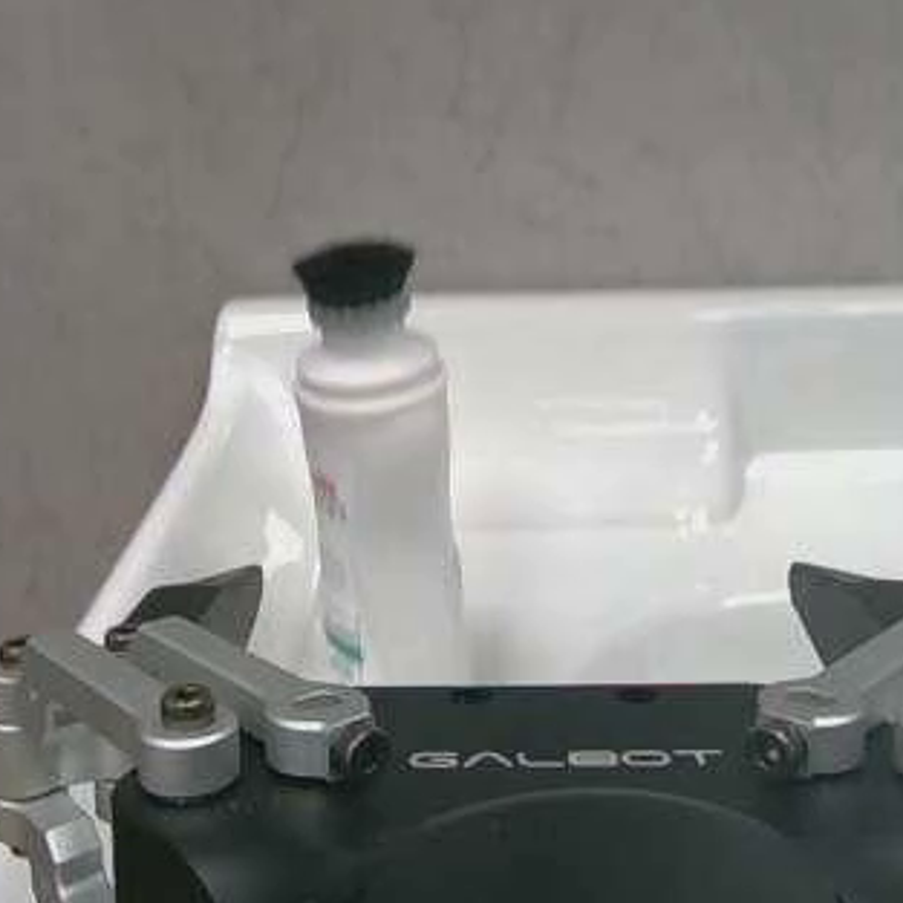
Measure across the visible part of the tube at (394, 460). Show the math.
True span ≈ 3.6 cm
Edge pixels: (310, 467), (451, 456)
Apparent span = √((451 - 310)² + (467 - 456)²) = 141 px
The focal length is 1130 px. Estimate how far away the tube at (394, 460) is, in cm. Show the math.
Depth = focal length × true span / apparent span = 1130 × 3.6 / 141 = 28.9 cm
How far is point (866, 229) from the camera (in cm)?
46.9
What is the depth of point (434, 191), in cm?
47.3
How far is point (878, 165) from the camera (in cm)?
46.0
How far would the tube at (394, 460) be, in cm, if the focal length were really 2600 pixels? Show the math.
Depth = focal length × true span / apparent span = 2600 × 3.6 / 141 = 66.4 cm
